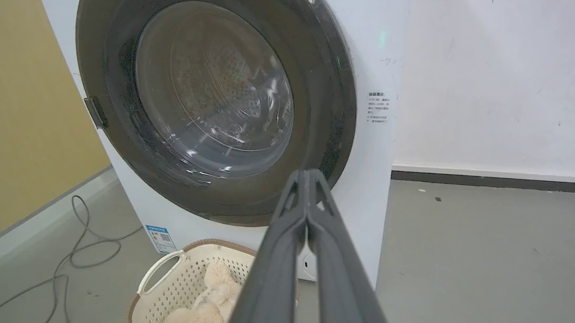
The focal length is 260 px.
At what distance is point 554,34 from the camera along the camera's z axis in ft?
2.03

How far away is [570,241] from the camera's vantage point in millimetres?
646

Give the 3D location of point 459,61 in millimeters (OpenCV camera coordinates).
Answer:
(502, -295, 718)

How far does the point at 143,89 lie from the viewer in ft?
1.61

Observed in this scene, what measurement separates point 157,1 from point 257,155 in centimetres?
28.9

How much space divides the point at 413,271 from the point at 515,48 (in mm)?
679

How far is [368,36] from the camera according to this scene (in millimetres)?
326

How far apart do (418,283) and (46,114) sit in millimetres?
1315

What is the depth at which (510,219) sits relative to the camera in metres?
0.75

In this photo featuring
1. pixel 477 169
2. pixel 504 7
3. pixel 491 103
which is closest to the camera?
pixel 504 7

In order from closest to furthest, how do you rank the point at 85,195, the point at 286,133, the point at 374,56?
the point at 374,56 < the point at 286,133 < the point at 85,195

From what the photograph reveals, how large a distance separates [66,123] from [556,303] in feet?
5.24

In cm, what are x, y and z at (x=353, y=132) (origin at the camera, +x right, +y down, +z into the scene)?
(9.1, -4.0, 34.9)

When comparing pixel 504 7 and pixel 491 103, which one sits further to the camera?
pixel 491 103

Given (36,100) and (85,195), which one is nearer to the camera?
(36,100)

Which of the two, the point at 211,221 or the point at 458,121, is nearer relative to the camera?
the point at 211,221

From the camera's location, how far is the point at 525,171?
2.675ft

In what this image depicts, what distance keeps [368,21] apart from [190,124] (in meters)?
0.39

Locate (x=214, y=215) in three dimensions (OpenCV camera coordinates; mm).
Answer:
(-151, 111, 539)

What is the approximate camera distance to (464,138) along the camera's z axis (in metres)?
0.82

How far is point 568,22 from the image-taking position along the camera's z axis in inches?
23.46

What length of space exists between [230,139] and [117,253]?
1.986 ft

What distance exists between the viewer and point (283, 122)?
47.3 cm
